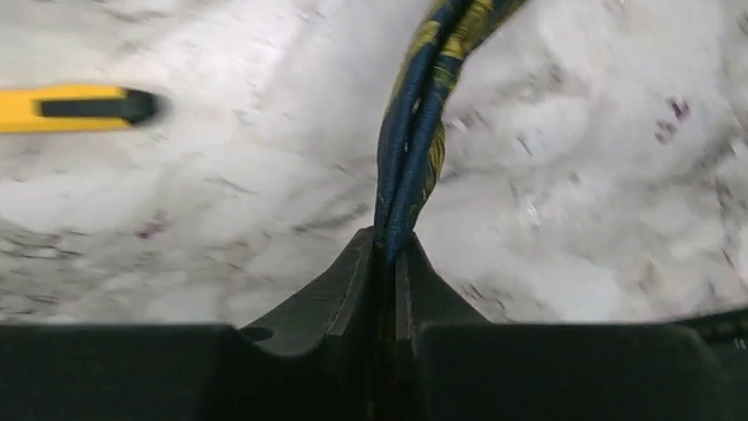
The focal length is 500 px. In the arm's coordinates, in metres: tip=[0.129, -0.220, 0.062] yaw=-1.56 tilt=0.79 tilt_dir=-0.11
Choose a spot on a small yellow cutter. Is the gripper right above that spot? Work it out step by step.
Small yellow cutter: pixel (71, 108)
Going straight down, the gripper lands at: (387, 241)
Error right in the image ≈ -0.109 m
Error up in the image ≈ 0.041 m
Image right, in the arm's axes = (cos(yaw), sin(yaw)) = (cos(-1.56), sin(-1.56)) = (0.011, -1.000)
Image up, in the arm's axes = (-sin(yaw), cos(yaw)) = (1.000, 0.011)
Move = error right × image right + error up × image up = -0.109 × (0.011, -1.000) + 0.041 × (1.000, 0.011) = (0.040, 0.109) m
Target = tip + move = (0.129, -0.220) + (0.040, 0.109) = (0.169, -0.111) m
Length of the move = √(0.040² + 0.109²) = 0.116 m
Lined up (within 0.02 m)? 0.116 ≥ 0.02, so no
